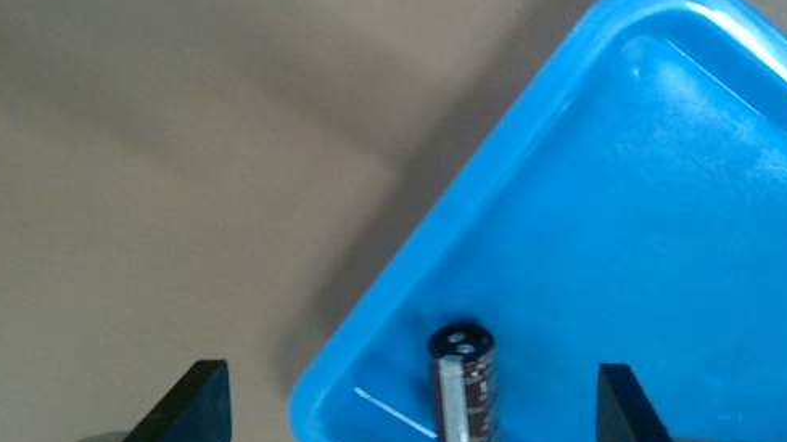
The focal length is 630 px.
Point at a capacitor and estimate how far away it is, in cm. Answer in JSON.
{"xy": [467, 397], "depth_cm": 26.9}
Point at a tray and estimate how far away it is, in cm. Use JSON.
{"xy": [705, 253], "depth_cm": 27.5}
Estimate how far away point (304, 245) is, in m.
0.28
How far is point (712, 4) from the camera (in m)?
0.21
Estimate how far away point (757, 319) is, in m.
0.28
